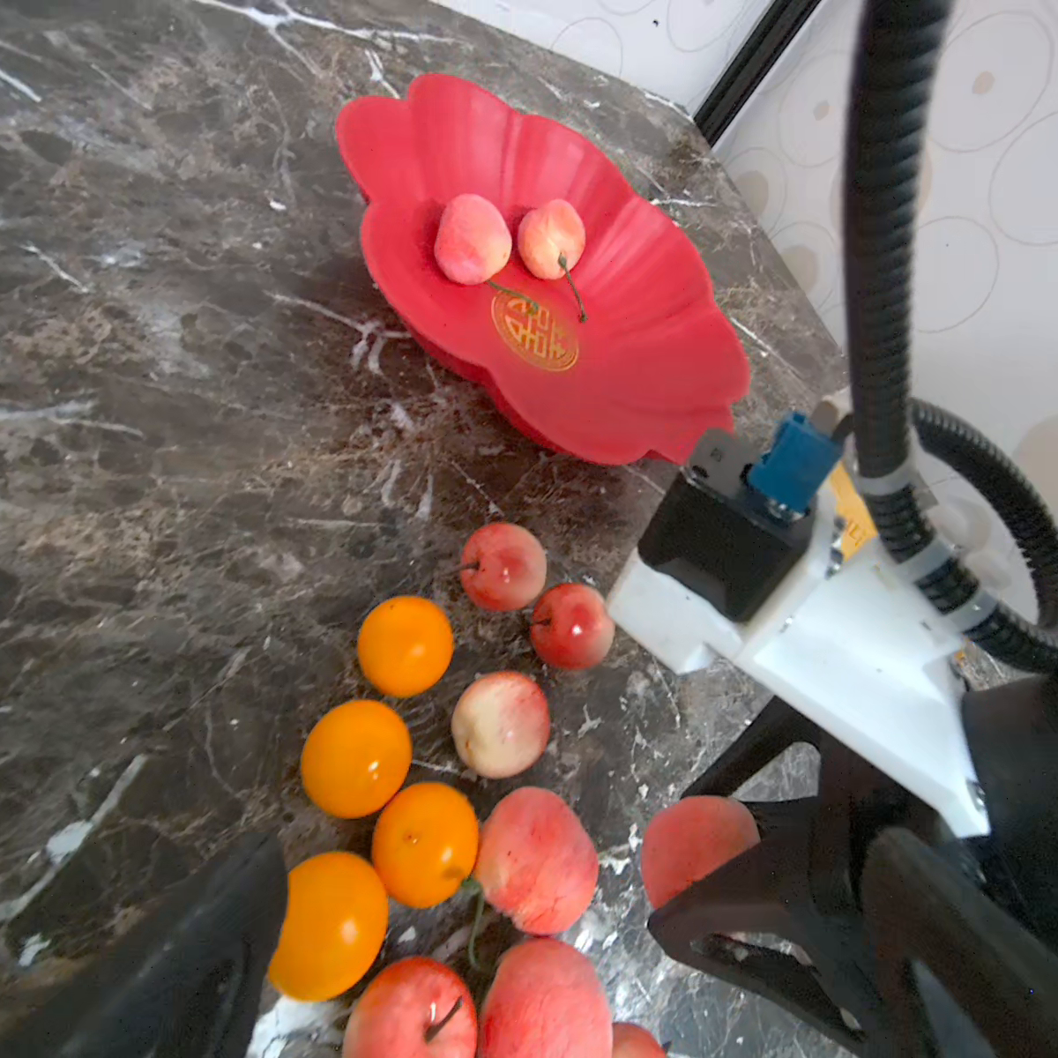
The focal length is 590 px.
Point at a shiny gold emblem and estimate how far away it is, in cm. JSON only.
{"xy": [541, 339], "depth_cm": 35.7}
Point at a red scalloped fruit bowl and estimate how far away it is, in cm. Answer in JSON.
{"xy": [612, 387], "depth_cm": 37.1}
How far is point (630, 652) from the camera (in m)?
0.29
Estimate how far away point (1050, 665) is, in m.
0.13
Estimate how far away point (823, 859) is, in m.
0.13
